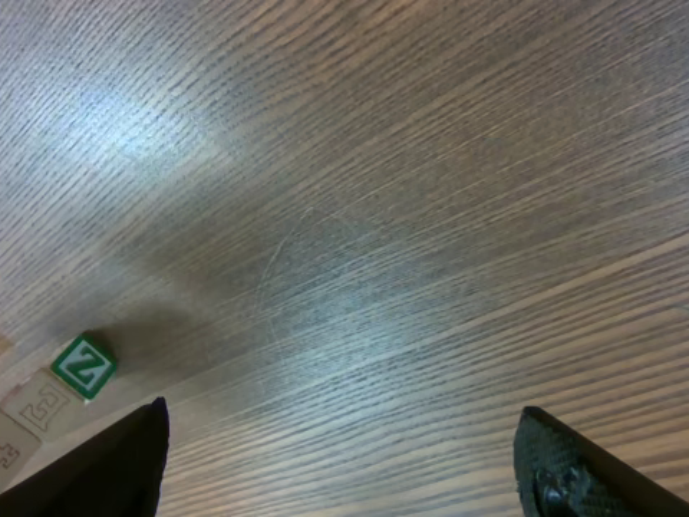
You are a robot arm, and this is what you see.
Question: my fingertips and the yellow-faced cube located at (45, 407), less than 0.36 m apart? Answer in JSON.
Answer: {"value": true}

